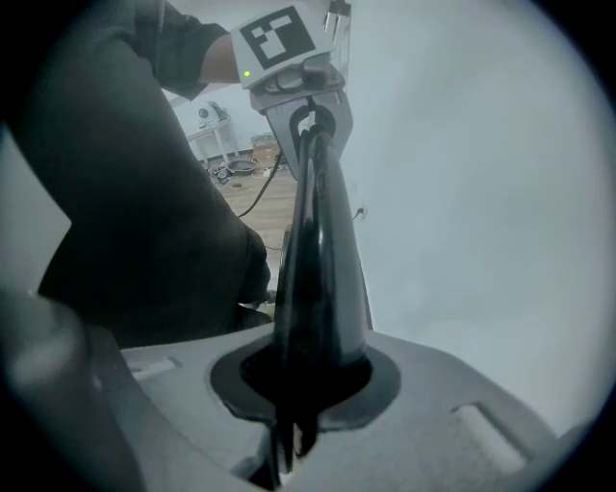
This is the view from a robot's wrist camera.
Which is further into the scene, point (x=273, y=160) or point (x=381, y=314)?

Point (x=273, y=160)

What distance is point (x=418, y=338) from the camera at?

0.40 meters

What's the depth of point (x=237, y=120) in this frame?

2.03 meters

Does the camera see point (x=428, y=300) at a greater distance than point (x=271, y=240)? (Y/N)

N

Give the depth of point (x=267, y=233) relative to the camera.

1.41 meters

For the log: distance between point (x=418, y=338) and point (x=237, y=120)?

3.65 meters

